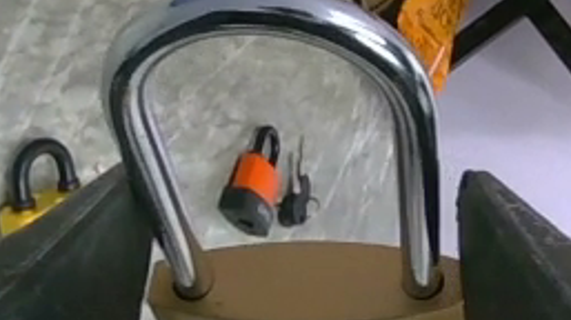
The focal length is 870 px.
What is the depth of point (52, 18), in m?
0.408
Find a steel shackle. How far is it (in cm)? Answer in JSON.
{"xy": [247, 7], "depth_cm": 11.2}
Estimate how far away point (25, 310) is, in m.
0.089
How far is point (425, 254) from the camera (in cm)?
14.6
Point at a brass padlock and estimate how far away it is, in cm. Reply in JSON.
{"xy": [323, 307], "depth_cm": 15.7}
